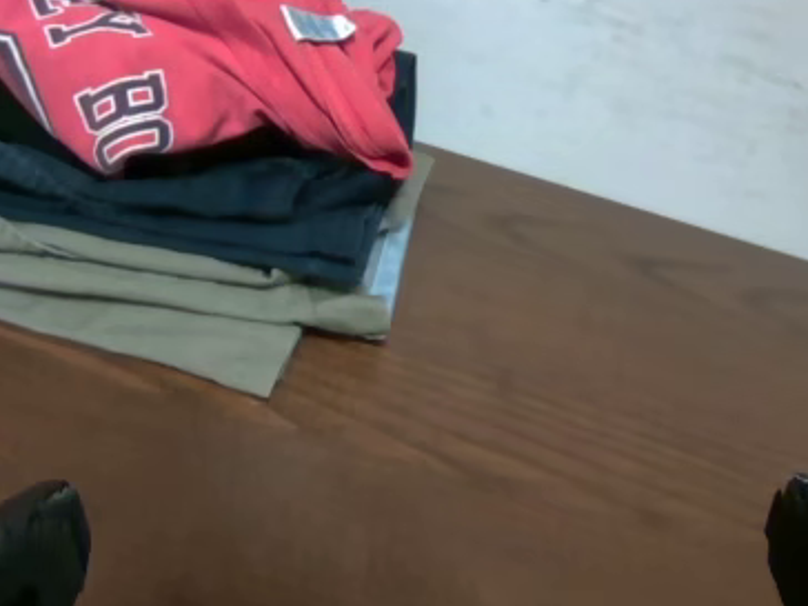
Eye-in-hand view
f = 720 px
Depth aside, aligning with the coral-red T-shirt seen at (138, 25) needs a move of 141 mm left and 22 mm up.
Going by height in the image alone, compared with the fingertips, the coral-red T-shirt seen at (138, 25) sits higher.
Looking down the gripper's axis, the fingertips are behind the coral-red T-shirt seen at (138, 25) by 290 mm.
